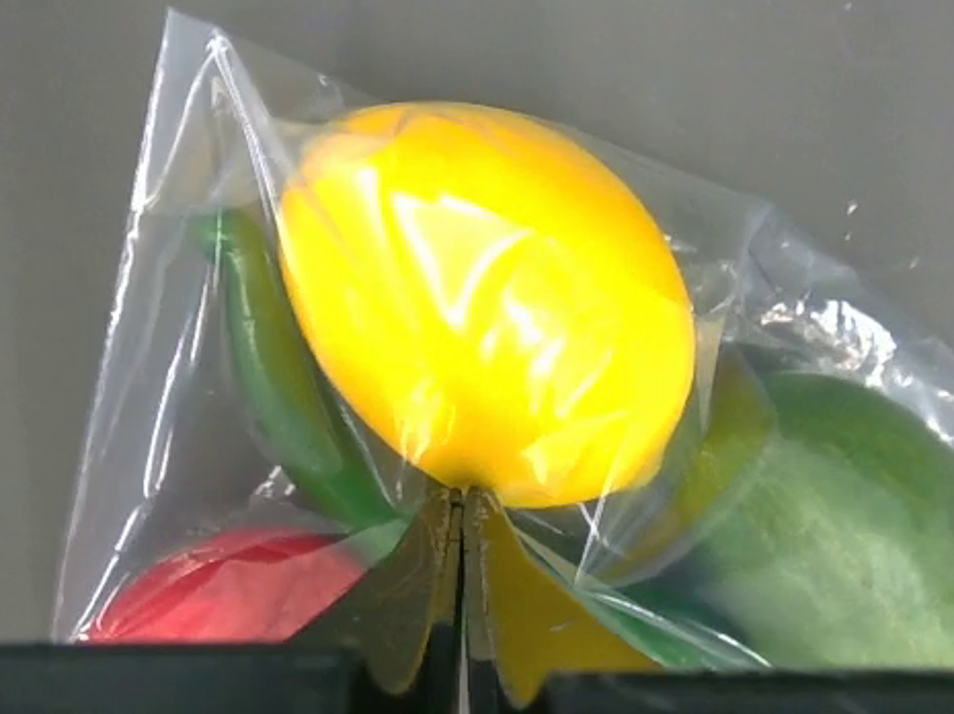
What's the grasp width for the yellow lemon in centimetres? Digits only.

7.8

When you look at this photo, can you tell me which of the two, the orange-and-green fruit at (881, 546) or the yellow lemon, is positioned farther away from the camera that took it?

orange-and-green fruit

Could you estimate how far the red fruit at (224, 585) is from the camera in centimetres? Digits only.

14.8

